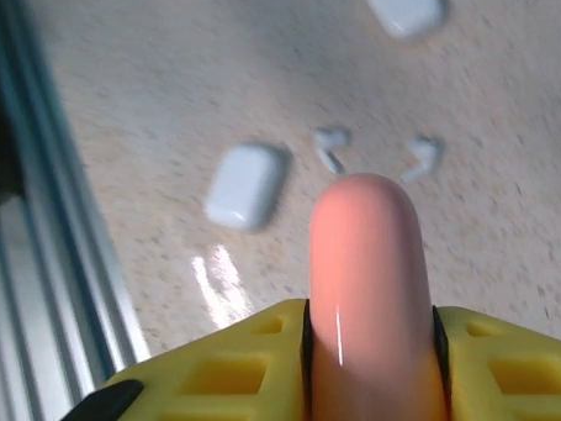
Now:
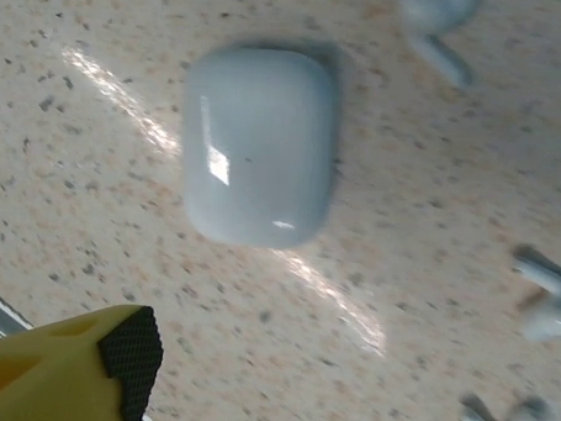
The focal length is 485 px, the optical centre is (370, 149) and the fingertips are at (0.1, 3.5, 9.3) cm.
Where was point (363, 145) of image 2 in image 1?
[291, 198]
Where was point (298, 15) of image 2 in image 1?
[279, 139]
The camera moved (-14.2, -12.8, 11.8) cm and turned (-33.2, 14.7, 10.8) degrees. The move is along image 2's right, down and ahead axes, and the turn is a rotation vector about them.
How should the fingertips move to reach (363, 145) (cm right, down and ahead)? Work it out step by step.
In image 1: (291, 198)
Lens distortion: small
Corrected for the turn = (291, 198) rotated by (33.2, -14.7, -10.8) degrees = (116, -79)
Parallax in x = 116 - 363 = -247 px
Pixels from centre = 116 - 370 = -254 px
Depth = (focal length * move right - pixels from centre * move ahead) / parallax = (485 * (-14.2) - (-254) * 11.8) / (-247) = (-6887 - (-2997.2)) / (-247) = -3889.8 / (-247) = 15.7 cm
Right of the camera = (x - centre x) * depth / focal length = (363 - 370) * 15.7 / 485 = -0.2 cm
Down from the camera = (y - centre y) * depth / focal length = (145 - 149) * 15.7 / 485 = -0.1 cm
Offset = (right, down, depth) - fingertips = (-0.2, -0.1, 15.7) - (0.1, 3.5, 9.3) = (-0.3, -3.6, 6.4) cm
Between the fingers? no
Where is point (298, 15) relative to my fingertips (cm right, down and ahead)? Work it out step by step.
In image 1: (279, 139)
Lens distortion: small
Corrected for the turn = (279, 139) rotated by (33.2, -14.7, -10.8) degrees = (69, -161)
Parallax in x = 69 - 298 = -229 px
Pixels from centre = 69 - 370 = -301 px
Depth = (focal length * move right - pixels from centre * move ahead) / parallax = (485 * (-14.2) - (-301) * 11.8) / (-229) = (-6887 - (-3551.8)) / (-229) = -3335.2 / (-229) = 14.6 cm
Right of the camera = (x - centre x) * depth / focal length = (298 - 370) * 14.6 / 485 = -2.2 cm
Down from the camera = (y - centre y) * depth / focal length = (15 - 149) * 14.6 / 485 = -4.0 cm
Offset = (right, down, depth) - fingertips = (-2.2, -4.0, 14.6) - (0.1, 3.5, 9.3) = (-2.3, -7.5, 5.3) cm
Between the fingers? no
